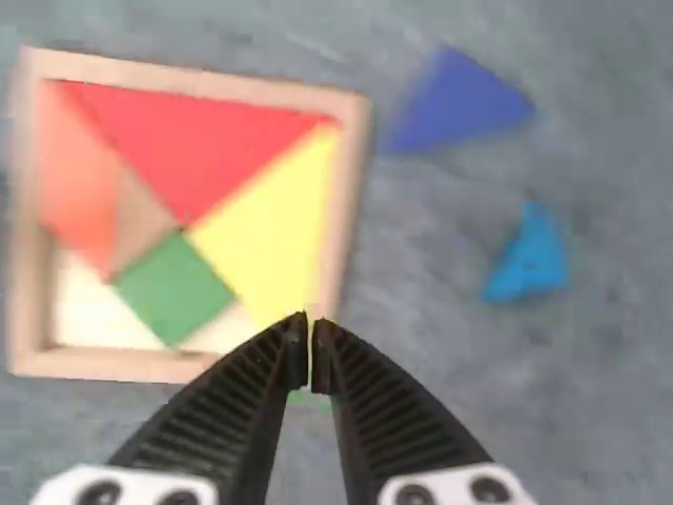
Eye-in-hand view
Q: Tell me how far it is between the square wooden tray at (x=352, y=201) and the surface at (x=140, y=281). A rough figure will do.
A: approx. 0.09 m
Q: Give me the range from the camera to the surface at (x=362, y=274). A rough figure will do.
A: approx. 0.20 m
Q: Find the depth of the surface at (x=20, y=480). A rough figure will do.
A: approx. 0.20 m
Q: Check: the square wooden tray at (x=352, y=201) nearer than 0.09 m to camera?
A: nope
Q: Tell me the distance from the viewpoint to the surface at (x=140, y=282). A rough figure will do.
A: approx. 0.18 m
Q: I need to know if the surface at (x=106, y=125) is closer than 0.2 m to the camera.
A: yep
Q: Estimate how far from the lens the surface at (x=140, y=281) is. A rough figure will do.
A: approx. 0.18 m
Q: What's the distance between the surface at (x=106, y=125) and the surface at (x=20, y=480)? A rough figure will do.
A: approx. 0.15 m
